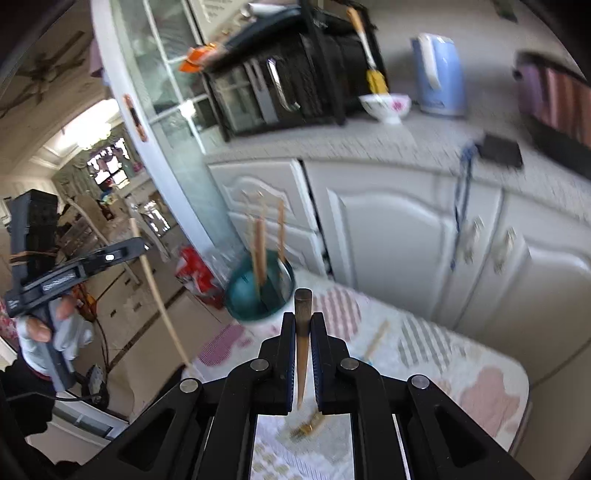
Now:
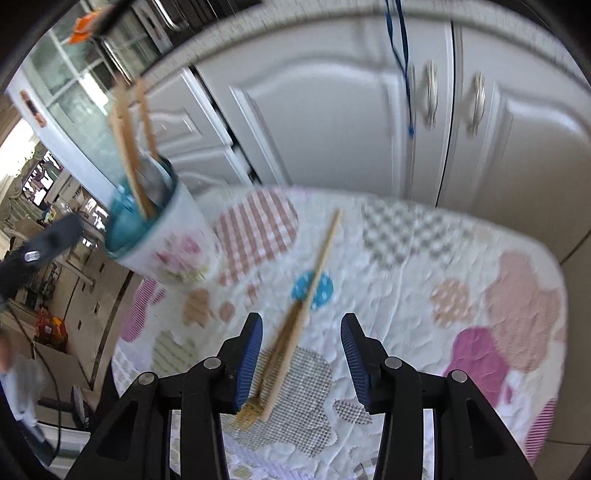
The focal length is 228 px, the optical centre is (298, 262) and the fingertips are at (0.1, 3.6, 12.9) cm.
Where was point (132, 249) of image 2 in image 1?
[248, 320]
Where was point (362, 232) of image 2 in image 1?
[399, 339]
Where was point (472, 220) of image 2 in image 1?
[471, 342]
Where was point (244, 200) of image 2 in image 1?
[325, 292]
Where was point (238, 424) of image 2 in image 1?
[291, 438]
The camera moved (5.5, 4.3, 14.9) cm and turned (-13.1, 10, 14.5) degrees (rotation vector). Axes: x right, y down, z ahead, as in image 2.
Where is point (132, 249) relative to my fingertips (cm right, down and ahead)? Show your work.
Same point in image 1: (248, 320)
Lens distortion: too large to triangulate
Depth by eye ≈ 16.9 cm
Right of the camera ≈ -15.3 cm
Down from the camera ≈ -1.2 cm
Offset = (right, down, depth) - fingertips = (-15.3, -1.2, 16.9) - (0.1, 3.6, 12.9) = (-15.4, -4.8, 4.0) cm
If I closed now, would that point be between the fingertips? no
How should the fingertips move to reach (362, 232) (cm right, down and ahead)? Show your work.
Same point in image 1: (399, 339)
Lens distortion: too large to triangulate
Depth by eye ≈ 24.1 cm
Right of the camera ≈ 7.0 cm
Down from the camera ≈ -3.3 cm
Offset = (right, down, depth) - fingertips = (7.0, -3.3, 24.1) - (0.1, 3.6, 12.9) = (6.9, -6.9, 11.2) cm
If I closed now, would that point be between the fingertips? no
